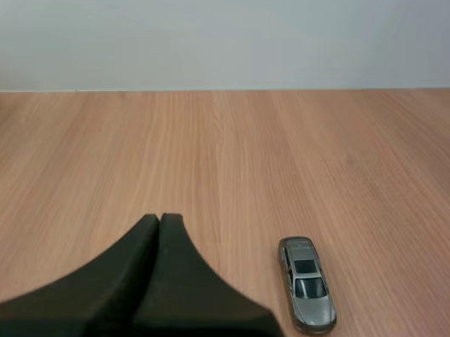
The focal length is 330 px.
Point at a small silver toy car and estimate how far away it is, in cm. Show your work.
Pixel: (306, 283)
Opposite edges: (286, 289), (325, 281)
Size in pixels = sqrt((325 - 286)^2 + (289 - 281)^2) = 40 px
True size: about 2.6 cm
Depth = focal length * true size / size in pixels = 330 * 2.6 / 40 = 21.4 cm
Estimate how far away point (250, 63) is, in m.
0.46
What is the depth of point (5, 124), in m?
0.41
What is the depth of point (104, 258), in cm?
7.9
